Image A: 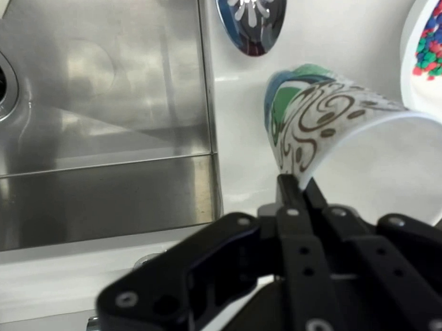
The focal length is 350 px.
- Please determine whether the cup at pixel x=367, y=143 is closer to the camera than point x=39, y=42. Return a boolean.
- true
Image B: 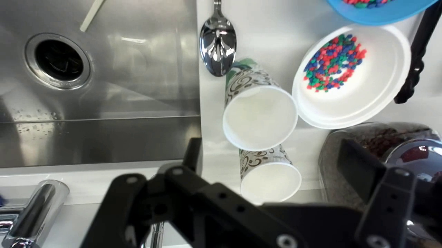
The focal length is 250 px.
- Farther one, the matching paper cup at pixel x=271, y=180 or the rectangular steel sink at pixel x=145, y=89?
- the rectangular steel sink
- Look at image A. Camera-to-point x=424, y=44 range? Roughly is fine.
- 11 in
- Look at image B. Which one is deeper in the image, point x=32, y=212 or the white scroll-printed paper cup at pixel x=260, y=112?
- point x=32, y=212
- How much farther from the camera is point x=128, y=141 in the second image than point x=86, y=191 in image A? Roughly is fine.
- 3 in
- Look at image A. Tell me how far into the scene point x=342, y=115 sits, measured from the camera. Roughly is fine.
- 6 in
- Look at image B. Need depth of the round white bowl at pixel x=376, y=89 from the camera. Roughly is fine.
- 15 in
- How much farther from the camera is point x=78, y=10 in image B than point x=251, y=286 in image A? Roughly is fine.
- 13 in
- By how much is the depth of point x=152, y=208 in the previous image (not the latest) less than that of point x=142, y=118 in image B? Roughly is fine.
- 7 in
